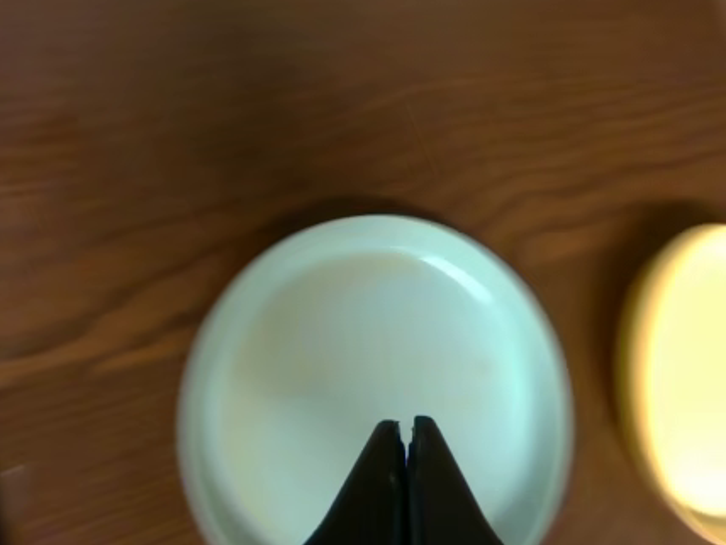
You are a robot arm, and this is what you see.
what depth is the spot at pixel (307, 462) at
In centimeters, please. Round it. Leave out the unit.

26

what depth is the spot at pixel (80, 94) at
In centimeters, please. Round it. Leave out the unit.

27

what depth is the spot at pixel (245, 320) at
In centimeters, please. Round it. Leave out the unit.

26

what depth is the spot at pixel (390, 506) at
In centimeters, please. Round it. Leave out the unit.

7

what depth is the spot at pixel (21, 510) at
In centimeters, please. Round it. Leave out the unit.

23

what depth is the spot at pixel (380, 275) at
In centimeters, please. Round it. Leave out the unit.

29

